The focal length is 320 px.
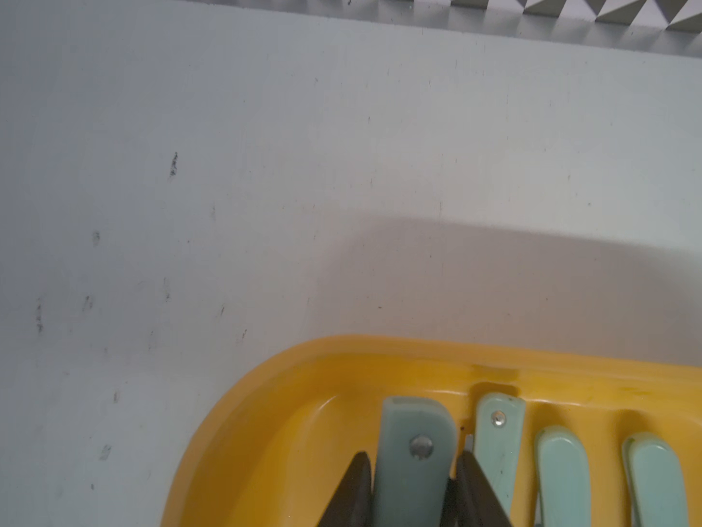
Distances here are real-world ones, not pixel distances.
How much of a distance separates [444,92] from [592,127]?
0.298 feet

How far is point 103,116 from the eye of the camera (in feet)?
0.710

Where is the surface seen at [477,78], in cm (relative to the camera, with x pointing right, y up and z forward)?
(8.0, 10.8, 19.7)

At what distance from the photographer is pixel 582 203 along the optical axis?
168mm

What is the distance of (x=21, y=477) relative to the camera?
0.168m

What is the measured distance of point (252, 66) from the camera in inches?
8.48

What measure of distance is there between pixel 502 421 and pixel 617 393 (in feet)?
0.180

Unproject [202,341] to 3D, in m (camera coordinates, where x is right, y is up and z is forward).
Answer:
(-0.072, -0.037, 0.172)

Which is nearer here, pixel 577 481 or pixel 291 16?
pixel 577 481

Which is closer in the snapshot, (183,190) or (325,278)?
(325,278)

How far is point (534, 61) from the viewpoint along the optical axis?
196 mm

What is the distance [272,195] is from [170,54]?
115 mm

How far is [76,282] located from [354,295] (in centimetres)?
14.5

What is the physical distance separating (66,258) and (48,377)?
0.056 m

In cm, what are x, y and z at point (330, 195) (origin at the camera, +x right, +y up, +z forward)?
(-0.9, 3.4, 18.5)

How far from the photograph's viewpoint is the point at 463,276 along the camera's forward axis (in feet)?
0.538

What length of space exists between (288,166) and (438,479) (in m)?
0.164

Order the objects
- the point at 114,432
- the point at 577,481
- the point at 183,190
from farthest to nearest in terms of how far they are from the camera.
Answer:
the point at 183,190, the point at 114,432, the point at 577,481

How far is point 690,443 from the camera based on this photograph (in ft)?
0.419

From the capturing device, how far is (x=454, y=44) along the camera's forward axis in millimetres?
206

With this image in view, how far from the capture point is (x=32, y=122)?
221mm

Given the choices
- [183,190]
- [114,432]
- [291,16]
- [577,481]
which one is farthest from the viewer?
[291,16]
